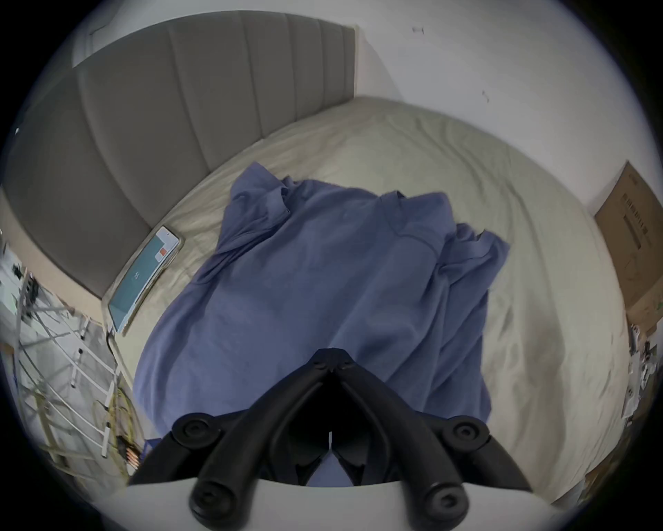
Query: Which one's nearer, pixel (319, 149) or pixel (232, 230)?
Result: pixel (232, 230)
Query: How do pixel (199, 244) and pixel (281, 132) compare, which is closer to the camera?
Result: pixel (199, 244)
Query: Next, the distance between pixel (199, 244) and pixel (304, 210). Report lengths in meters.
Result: 0.139
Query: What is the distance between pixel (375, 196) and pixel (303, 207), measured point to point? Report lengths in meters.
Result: 0.095
